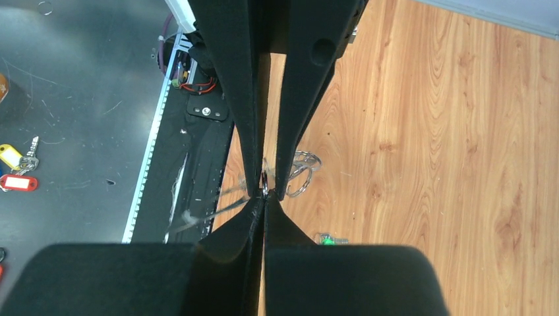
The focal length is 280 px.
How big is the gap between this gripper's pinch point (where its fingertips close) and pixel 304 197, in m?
0.35

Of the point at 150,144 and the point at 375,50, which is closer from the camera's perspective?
the point at 150,144

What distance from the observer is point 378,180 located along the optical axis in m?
0.52

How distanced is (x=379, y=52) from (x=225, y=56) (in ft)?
1.76

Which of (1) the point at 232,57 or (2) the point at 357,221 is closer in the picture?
(1) the point at 232,57

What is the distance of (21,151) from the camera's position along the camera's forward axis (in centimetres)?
44.1

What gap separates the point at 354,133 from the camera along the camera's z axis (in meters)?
0.53

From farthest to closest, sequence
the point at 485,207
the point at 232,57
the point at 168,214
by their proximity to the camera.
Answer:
1. the point at 485,207
2. the point at 168,214
3. the point at 232,57

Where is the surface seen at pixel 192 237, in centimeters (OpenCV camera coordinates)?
(-13.7, 13.2, 46.1)

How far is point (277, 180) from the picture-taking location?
0.14 m

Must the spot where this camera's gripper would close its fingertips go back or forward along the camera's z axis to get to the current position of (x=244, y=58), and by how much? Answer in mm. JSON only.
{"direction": "back", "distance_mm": 52}

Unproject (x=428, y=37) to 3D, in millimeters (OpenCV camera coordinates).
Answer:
(310, -243, 576)

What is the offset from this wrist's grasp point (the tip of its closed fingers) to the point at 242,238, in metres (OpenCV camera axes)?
(-0.004, 0.004, -0.068)

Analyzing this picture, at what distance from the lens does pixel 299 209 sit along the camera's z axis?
0.49 meters

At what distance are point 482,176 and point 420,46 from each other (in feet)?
0.94

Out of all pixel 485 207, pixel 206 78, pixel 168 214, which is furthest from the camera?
pixel 485 207

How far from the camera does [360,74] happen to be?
0.54m

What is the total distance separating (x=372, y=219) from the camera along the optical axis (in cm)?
50.7

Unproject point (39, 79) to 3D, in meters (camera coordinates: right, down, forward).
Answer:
(-0.388, -0.126, 0.460)

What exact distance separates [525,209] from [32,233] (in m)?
0.87

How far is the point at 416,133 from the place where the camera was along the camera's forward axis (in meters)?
0.54

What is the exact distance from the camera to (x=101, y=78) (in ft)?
1.55

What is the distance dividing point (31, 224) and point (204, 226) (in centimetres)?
25.9

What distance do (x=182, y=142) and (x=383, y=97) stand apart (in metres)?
0.38

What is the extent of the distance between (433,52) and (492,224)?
1.166 ft

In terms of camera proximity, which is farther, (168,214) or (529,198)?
(529,198)

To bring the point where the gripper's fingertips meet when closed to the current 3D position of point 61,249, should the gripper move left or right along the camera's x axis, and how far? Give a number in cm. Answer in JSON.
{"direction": "left", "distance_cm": 1.9}
